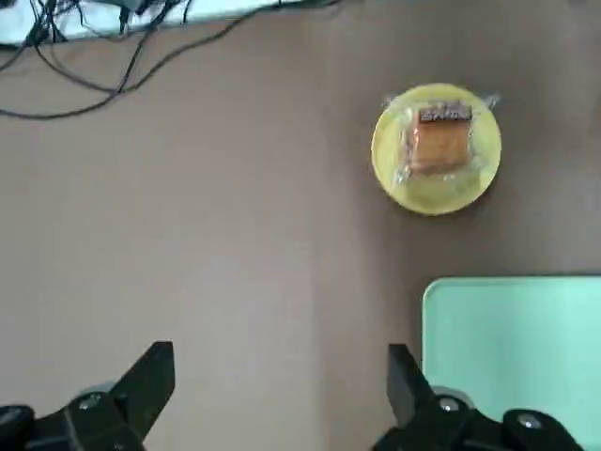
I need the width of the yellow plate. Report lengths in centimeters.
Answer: ~18.6 cm.
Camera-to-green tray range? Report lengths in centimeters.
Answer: ~54.8 cm.
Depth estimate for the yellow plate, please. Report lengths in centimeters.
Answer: ~54.1 cm.
